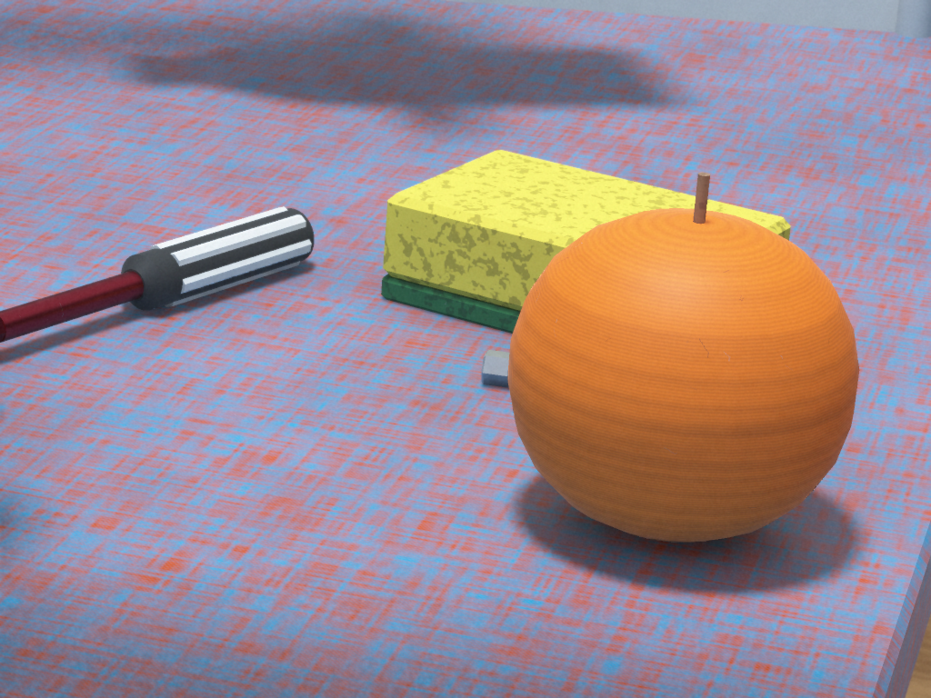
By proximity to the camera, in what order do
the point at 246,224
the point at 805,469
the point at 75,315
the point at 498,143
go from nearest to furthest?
the point at 805,469 < the point at 75,315 < the point at 246,224 < the point at 498,143

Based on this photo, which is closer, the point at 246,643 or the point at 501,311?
the point at 246,643

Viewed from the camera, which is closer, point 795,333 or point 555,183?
point 795,333

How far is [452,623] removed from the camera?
58.1 cm

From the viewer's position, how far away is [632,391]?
590mm

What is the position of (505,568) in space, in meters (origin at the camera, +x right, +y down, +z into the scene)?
(0.008, 0.044, 0.607)

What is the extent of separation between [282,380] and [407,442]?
0.044 meters

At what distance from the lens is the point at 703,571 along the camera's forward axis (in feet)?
2.010

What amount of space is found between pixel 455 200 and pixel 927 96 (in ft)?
0.927

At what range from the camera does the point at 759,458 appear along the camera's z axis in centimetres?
59.4

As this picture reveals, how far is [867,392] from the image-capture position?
0.717 metres

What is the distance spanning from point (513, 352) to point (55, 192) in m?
0.235

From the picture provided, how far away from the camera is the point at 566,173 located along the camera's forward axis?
77.2 cm

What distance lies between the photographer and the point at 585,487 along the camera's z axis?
0.605 meters

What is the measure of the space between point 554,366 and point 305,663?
8.3 cm

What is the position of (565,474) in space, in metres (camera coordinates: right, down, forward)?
(0.020, 0.025, 0.607)

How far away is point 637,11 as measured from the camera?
1051 millimetres
